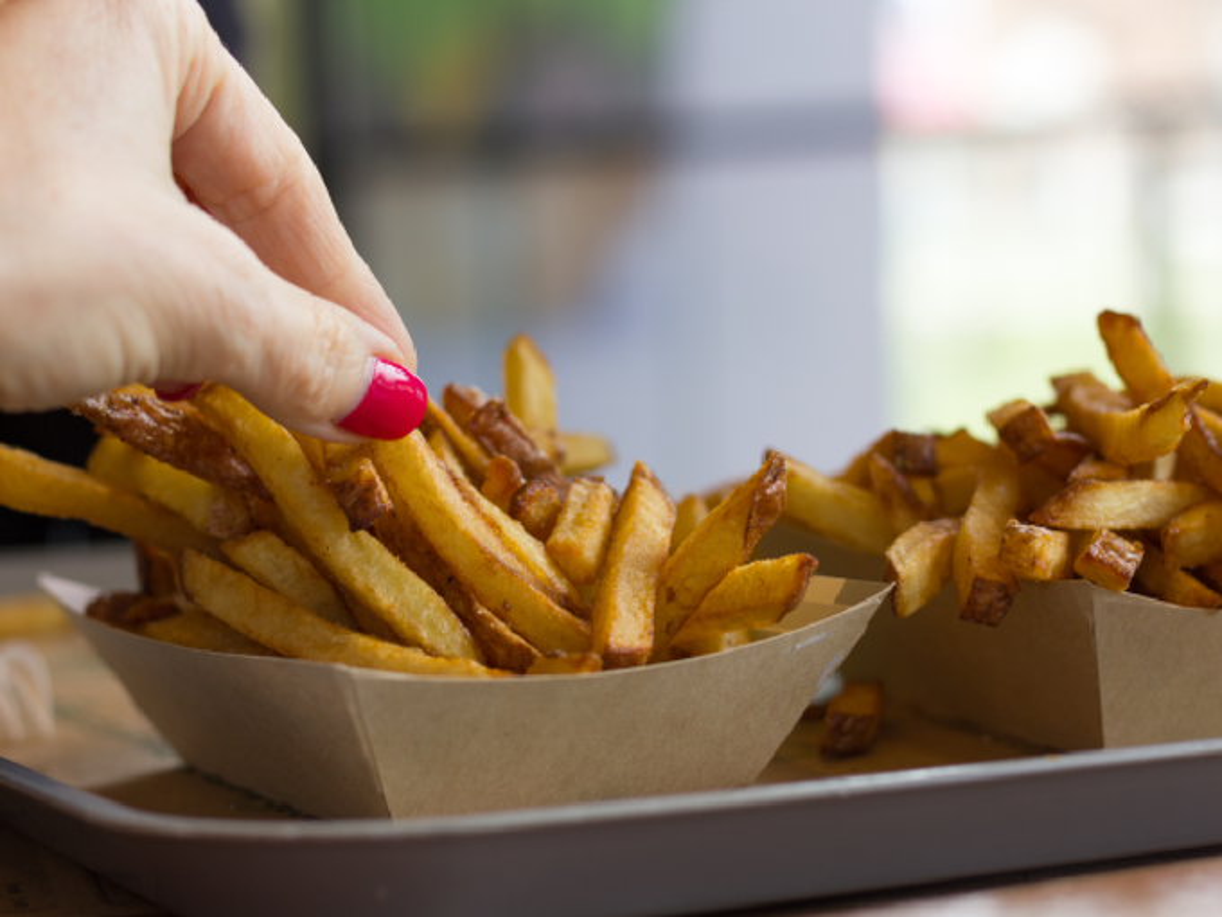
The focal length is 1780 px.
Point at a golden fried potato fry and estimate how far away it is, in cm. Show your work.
Location: (302, 624)
Edge pixels: (184, 578), (493, 675)
Size in the image = sqrt((493 - 184)^2 + (675 - 578)^2) = 324 px
Physical size: about 6.3 cm
Distance = focal length * physical size / size in the image = 1780 * 6.3 / 324 = 34.6 cm
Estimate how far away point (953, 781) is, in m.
0.321
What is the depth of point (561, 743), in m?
0.331
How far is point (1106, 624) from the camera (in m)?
0.372
